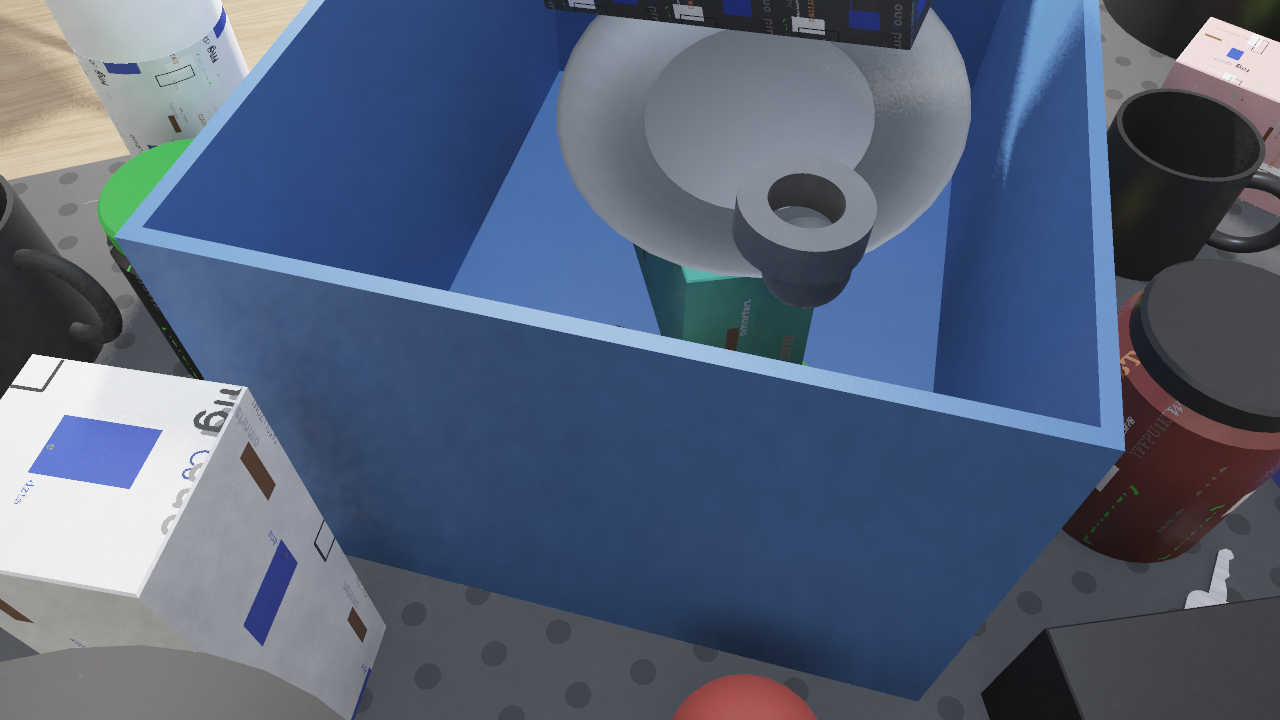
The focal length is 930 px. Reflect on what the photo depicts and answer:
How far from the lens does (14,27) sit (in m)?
1.983

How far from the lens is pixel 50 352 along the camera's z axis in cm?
50.2

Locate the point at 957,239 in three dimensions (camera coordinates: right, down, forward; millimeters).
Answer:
(187, -71, 547)

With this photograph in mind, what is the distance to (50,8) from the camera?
441 millimetres

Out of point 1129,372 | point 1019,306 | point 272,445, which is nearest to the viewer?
point 272,445

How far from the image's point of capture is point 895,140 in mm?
461

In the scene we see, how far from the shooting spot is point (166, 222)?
0.301 meters

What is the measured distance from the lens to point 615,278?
22.35 inches

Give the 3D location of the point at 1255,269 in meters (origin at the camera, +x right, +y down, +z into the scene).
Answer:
(0.265, -0.039, 0.400)

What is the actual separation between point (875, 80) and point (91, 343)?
0.445 m

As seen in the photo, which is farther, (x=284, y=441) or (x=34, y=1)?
(x=34, y=1)

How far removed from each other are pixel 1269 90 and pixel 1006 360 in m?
0.355

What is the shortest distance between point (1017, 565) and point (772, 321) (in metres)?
0.184

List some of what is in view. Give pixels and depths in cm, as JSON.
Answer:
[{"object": "jar", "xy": [1189, 410], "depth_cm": 37.5}, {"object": "mug", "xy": [45, 298], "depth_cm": 48.7}]

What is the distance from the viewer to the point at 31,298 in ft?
1.569

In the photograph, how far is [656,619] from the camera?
0.424 meters

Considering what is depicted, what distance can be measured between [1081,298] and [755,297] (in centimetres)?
17.4

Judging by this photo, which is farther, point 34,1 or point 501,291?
point 34,1
